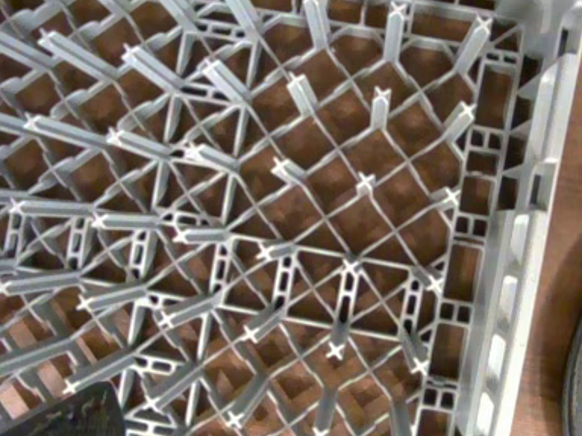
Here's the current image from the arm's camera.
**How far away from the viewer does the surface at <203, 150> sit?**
37.2 cm

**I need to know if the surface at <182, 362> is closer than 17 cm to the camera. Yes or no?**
no

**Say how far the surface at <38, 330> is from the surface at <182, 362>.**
12.7 cm

